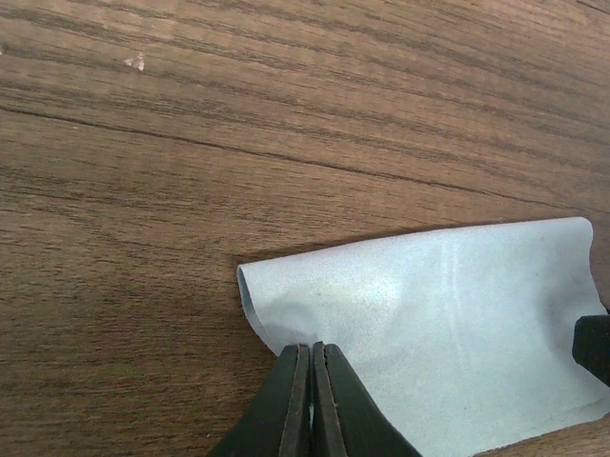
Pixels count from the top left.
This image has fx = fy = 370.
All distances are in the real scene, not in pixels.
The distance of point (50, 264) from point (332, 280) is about 6.9cm.
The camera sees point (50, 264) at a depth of 8.6cm.
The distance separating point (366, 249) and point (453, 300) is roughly 3.4cm.
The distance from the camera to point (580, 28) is 19.4cm.
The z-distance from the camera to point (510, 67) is 16.5cm.
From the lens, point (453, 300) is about 11.9cm away.
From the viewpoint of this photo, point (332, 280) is 10.4cm away.
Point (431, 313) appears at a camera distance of 11.5cm.
